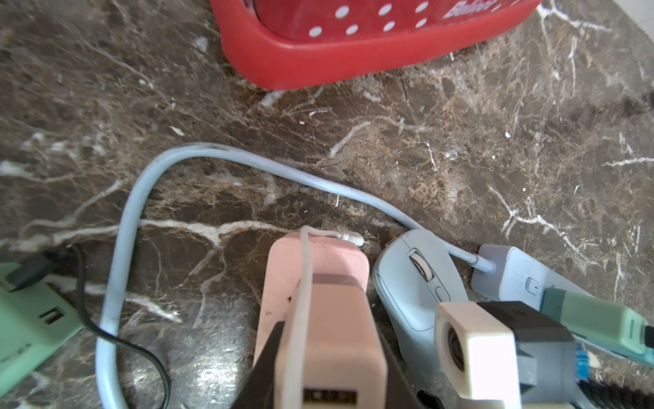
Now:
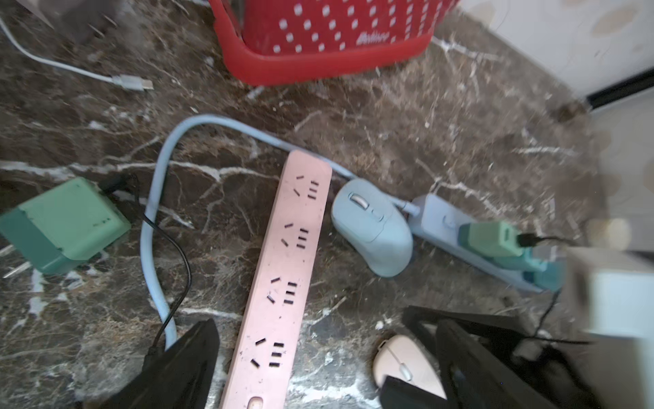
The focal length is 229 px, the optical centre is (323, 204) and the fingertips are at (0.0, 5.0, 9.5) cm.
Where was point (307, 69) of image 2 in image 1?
[357, 61]
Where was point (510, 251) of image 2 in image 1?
[629, 348]
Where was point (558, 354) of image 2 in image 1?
out of view
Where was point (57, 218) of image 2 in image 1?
out of view
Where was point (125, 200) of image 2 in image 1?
[70, 290]
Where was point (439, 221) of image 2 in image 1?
[521, 285]
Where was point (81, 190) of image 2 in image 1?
out of view
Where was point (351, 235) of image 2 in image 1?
[396, 312]
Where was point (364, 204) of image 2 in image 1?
[428, 272]
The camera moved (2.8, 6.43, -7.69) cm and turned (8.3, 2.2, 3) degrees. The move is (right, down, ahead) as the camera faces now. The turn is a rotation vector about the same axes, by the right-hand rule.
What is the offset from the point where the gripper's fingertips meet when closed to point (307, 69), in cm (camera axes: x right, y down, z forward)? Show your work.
Match in image 1: (357, 61)
Lens distortion: small, but non-square pixels can throw off triangulation
Estimated depth ≈ 22.6 cm
Right of the camera ≈ -1.7 cm
Down from the camera ≈ -12.5 cm
Offset = (right, down, depth) − fingertips = (-1.7, -12.5, 22.6) − (0.0, 5.0, 9.5) = (-1.7, -17.5, 13.1) cm
Is that point where the fingertips would close? no
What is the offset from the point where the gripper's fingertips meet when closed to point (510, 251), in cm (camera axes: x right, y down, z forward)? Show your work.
Match in image 1: (629, 348)
Lens distortion: small
Without the rotation = (629, 348) rotated by (-8.3, -2.2, -3) degrees = (643, 372)
Shift in x = 643 − 510 = 133 px
Pixels from centre = 643 − 323 = 320 px
Depth = (focal length × move right − pixels from centre × move ahead) ÷ shift = (229 × 2.8 − 320 × (-7.69)) ÷ 133 = (641.2 − (-2460.8)) ÷ 133 = 3102 ÷ 133 = 23.3 cm
Right of the camera ≈ 19.0 cm
Down from the camera ≈ 4.4 cm
Offset = (right, down, depth) − fingertips = (19.0, 4.4, 23.3) − (0.0, 5.0, 9.5) = (19.0, -0.6, 13.8) cm
Is that point where the fingertips would close? no
